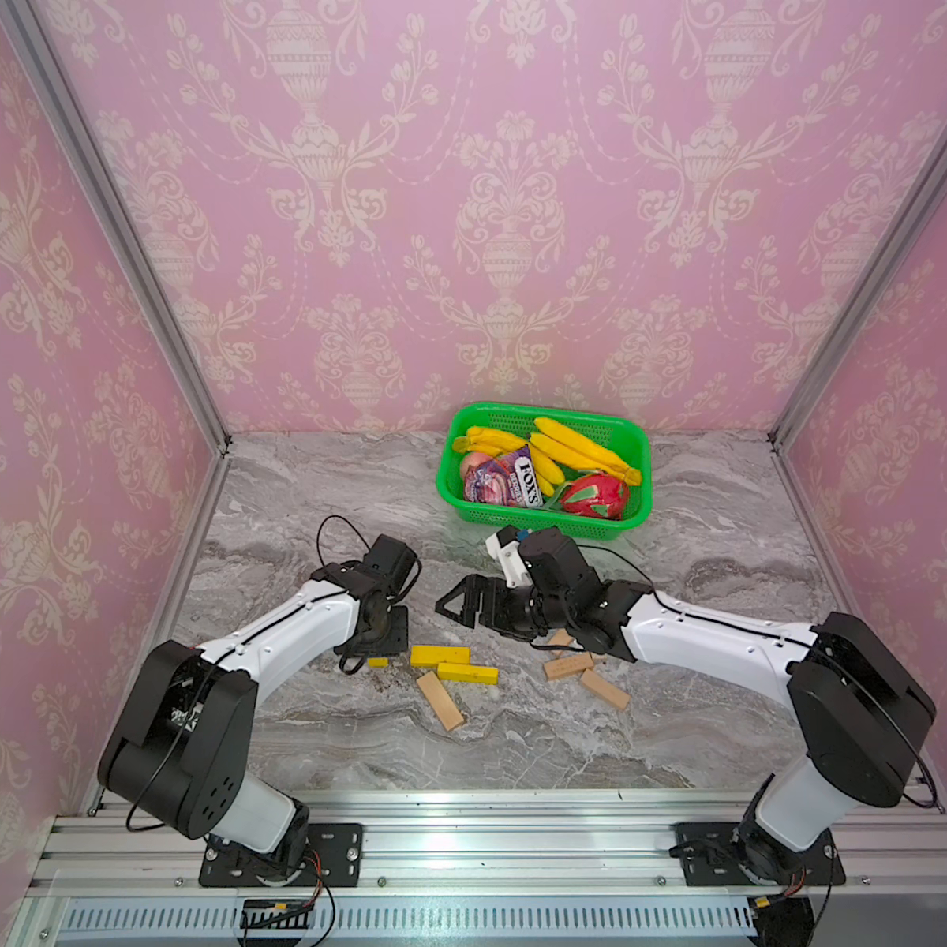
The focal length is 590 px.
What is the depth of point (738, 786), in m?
0.809
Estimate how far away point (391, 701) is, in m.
0.884
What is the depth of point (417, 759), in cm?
83.5
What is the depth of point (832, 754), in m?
0.466
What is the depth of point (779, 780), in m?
0.608
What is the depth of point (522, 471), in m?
1.074
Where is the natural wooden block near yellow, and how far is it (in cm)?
(450, 717), 85.7 cm
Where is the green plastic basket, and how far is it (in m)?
(555, 469), 1.098 m
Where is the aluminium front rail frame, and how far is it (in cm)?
(614, 867), 74.7 cm
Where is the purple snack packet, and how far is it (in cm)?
(511, 479), 106.2 cm
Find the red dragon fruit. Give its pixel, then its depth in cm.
(596, 495), 101.8 cm
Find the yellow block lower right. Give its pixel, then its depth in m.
(460, 673), 0.884 m
